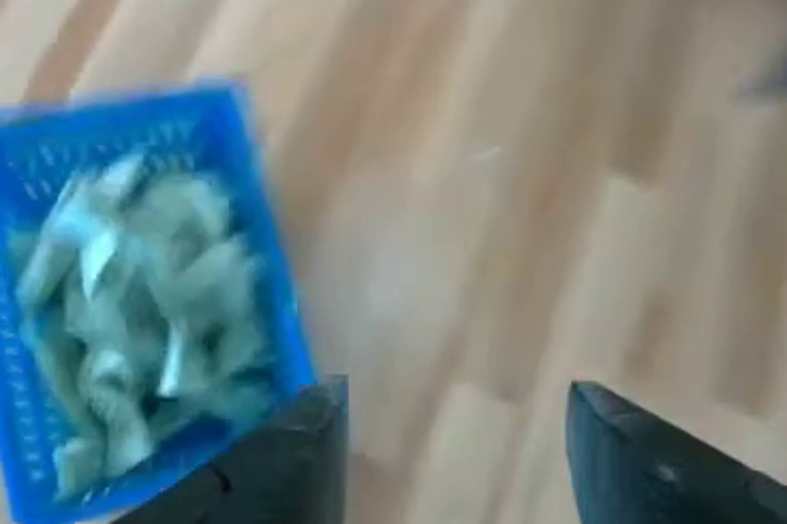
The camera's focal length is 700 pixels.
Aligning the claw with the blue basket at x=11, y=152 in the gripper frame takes 0.153 m to the left and 0.019 m up.
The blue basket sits 0.249 m from the camera.
